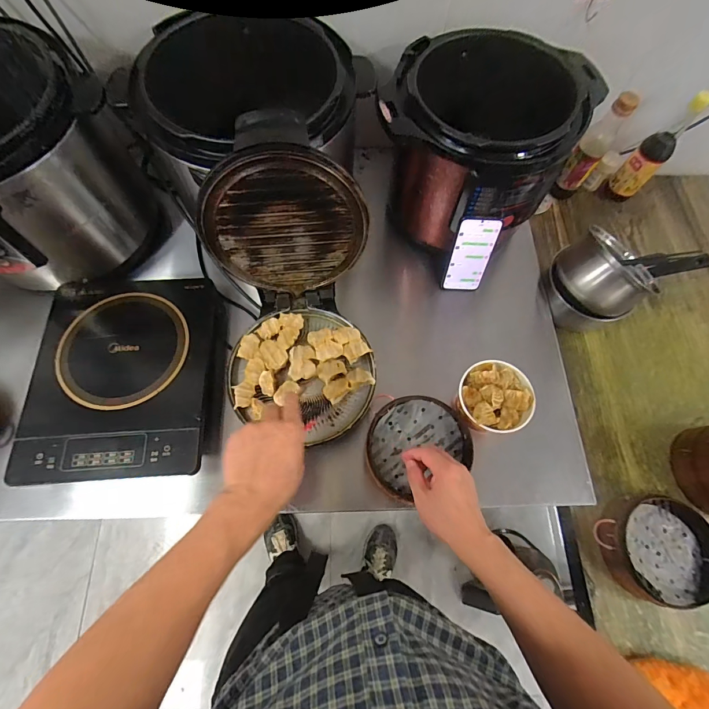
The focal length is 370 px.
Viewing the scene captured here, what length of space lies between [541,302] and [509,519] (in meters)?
0.876

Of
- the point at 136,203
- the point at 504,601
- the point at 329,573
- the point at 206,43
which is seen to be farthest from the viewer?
the point at 329,573

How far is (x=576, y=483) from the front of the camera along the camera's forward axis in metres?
0.613

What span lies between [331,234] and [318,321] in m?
0.169

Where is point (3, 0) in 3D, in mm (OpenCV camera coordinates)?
(-581, -586, 605)

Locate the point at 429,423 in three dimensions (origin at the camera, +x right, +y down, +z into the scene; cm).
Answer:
(12.6, 11.6, 61.2)

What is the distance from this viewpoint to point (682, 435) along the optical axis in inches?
28.16

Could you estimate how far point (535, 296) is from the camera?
805 millimetres

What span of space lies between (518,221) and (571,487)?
472mm

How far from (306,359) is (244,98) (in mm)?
477

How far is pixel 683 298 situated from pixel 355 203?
0.833m

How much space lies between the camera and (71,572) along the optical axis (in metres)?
1.267

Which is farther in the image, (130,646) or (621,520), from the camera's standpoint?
(621,520)

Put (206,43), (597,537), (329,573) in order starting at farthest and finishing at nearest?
(329,573) > (597,537) > (206,43)

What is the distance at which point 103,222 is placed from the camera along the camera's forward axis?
0.677 metres

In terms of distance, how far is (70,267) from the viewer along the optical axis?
2.186 ft

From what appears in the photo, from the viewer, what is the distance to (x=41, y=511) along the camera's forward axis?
64.3 cm

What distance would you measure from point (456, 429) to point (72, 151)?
2.476ft

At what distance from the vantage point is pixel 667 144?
2.588 ft

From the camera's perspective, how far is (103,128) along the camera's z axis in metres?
0.612

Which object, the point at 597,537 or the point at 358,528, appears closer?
the point at 597,537

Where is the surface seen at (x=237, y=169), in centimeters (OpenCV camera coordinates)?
(-15.1, -23.9, 47.2)

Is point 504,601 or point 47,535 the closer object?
point 504,601
